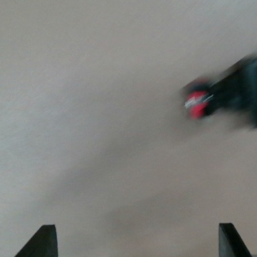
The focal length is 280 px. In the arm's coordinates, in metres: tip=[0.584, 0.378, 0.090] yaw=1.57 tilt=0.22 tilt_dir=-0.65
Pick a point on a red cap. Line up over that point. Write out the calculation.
Red cap: pixel (197, 109)
Where the gripper would land: (156, 164)
Error right in the picture ≈ 0.034 m
Error up in the picture ≈ 0.055 m
Picture right, in the arm's axes = (cos(yaw), sin(yaw)) = (cos(1.57), sin(1.57)) = (0.001, 1.000)
Picture up, in the arm's axes = (-sin(yaw), cos(yaw)) = (-1.000, 0.001)
Move = error right × picture right + error up × picture up = 0.034 × (0.001, 1.000) + 0.055 × (-1.000, 0.001) = (-0.055, 0.034) m
Target = tip + move = (0.584, 0.378) + (-0.055, 0.034) = (0.529, 0.412) m
Distance to move = √((-0.055)² + 0.034²) = 0.065 m
Already lined up (within 0.02 m)? 0.065 ≥ 0.02, so no
